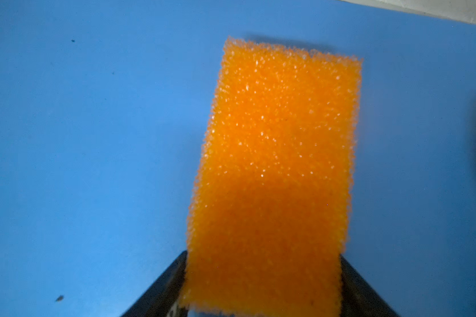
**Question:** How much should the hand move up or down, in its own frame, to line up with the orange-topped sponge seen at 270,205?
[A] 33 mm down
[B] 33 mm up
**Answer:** [B] 33 mm up

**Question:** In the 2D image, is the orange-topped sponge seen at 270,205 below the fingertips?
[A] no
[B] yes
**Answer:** [A] no

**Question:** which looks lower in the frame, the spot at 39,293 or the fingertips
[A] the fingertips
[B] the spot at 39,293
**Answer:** [B] the spot at 39,293

